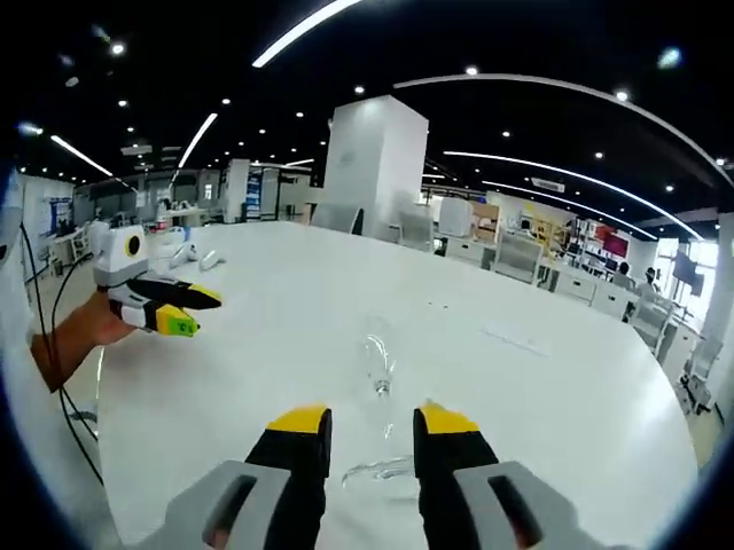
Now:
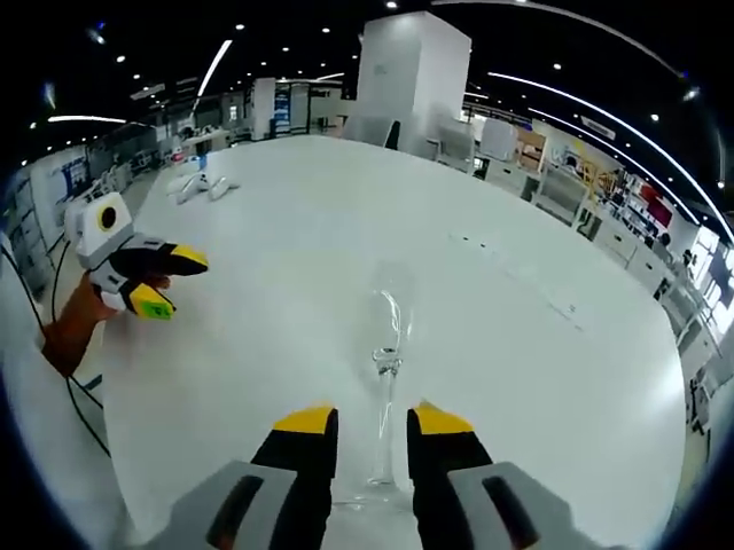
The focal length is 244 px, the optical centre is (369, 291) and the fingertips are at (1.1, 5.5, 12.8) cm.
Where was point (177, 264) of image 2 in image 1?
[194, 297]
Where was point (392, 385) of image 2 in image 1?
[384, 405]
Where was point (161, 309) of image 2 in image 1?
[185, 326]
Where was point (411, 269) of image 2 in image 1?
[389, 326]
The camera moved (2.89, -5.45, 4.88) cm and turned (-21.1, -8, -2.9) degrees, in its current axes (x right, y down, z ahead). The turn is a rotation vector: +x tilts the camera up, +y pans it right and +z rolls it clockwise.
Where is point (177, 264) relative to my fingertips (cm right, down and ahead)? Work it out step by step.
Match in image 1: (194, 297)
Lens distortion: too large to triangulate
Estimated depth ≈ 19.9 cm
Right of the camera ≈ -20.5 cm
Down from the camera ≈ -3.0 cm
Offset = (right, down, depth) − fingertips = (-20.5, -3.0, 19.9) − (1.1, 5.5, 12.8) = (-21.6, -8.5, 7.1) cm
Between the fingers? no
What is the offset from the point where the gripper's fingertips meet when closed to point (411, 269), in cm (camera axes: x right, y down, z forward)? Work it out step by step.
Match in image 1: (389, 326)
Lens distortion: small
Corrected for the turn = (389, 326) rotated by (21.1, 8, 2.9) degrees = (425, 237)
Parallax in y = 237 − 269 = -32 px
Pixels from centre = 237 − 291 = -54 px
Depth = (focal length × move down − pixels from centre × move ahead) / parallax = (244 × (-5.45) − (-54) × 4.88) / (-32) = (-1329.8 − (-263.52)) / (-32) = -1066.28 / (-32) = 33.3 cm
Right of the camera = (x − centre x) × depth / focal length = (411 − 369) × 33.3 / 244 = 5.7 cm
Down from the camera = (y − centre y) × depth / focal length = (269 − 291) × 33.3 / 244 = -3.0 cm
Offset = (right, down, depth) − fingertips = (5.7, -3.0, 33.3) − (1.1, 5.5, 12.8) = (4.6, -8.5, 20.5) cm
Between the fingers? no
